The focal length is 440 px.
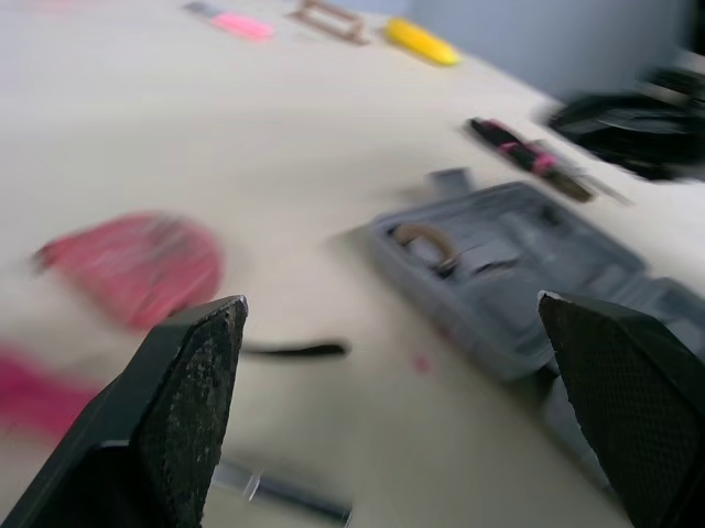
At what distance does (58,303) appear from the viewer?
16.3 cm

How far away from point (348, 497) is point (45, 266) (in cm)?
14.9

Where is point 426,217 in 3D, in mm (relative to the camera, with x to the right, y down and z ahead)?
(44, -30, 279)

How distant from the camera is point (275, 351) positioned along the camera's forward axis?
6.99 inches

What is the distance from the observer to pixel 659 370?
6.4cm

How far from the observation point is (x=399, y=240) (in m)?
0.25

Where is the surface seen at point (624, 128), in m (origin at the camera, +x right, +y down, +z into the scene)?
(0.145, -0.075, 0.236)

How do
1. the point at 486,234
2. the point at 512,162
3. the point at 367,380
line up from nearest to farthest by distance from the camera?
1. the point at 367,380
2. the point at 486,234
3. the point at 512,162

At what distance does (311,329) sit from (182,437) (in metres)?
0.13

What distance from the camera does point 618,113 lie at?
9.25 inches

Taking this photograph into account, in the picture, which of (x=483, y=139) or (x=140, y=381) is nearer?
(x=140, y=381)

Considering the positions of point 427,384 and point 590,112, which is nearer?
point 427,384

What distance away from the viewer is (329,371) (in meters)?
0.18

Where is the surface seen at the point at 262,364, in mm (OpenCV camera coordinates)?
(-37, 39, 170)

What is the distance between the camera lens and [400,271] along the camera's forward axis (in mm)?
233

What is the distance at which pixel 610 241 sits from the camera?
12.64 inches

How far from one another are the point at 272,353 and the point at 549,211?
0.872 ft

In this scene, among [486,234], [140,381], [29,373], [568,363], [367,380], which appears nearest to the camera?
[140,381]

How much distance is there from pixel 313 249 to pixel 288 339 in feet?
0.21

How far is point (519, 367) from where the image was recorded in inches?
7.53

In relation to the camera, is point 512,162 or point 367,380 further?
point 512,162

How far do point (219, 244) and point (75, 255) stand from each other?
0.211 feet

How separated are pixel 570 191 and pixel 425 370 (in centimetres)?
31.8
